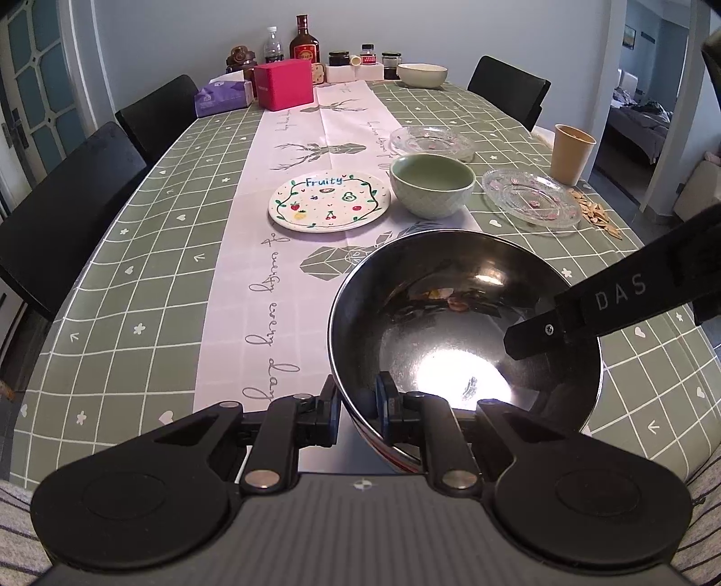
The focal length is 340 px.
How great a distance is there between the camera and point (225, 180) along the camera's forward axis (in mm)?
460

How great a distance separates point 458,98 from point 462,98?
0.013 m

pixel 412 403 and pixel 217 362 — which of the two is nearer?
pixel 412 403

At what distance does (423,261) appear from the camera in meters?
0.183

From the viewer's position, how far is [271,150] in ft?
1.737

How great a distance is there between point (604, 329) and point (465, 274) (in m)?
0.096

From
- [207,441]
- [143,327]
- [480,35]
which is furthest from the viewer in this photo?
[480,35]

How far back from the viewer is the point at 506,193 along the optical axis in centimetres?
41.5

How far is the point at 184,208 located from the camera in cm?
41.3

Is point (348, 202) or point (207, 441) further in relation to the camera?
point (348, 202)

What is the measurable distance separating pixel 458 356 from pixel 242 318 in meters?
0.188

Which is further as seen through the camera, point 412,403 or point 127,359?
point 127,359

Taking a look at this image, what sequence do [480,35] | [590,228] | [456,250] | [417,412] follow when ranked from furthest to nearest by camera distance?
[480,35], [590,228], [456,250], [417,412]

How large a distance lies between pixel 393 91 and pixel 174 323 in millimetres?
830

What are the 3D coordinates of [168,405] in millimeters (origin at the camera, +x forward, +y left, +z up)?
(224, 151, -82)

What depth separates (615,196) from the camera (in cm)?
195.5

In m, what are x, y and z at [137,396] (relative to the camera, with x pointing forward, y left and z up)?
(0.227, 0.186, -0.079)

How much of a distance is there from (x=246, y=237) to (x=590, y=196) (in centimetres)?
52.1

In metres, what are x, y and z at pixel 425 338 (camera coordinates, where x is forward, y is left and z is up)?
(0.185, -0.036, -0.021)

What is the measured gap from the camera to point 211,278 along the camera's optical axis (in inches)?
12.48

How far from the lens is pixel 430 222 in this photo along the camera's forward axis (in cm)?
37.1

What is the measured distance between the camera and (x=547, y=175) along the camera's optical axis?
470 millimetres

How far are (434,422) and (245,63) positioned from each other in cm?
111.0
